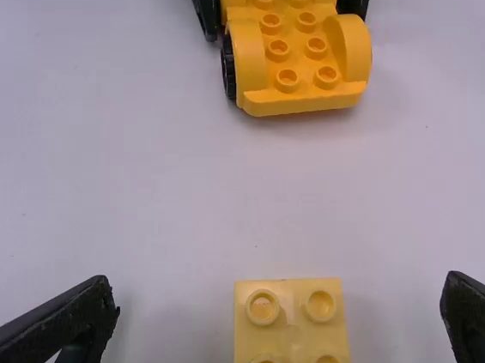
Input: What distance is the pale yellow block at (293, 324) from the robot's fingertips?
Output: 0.4 inches.
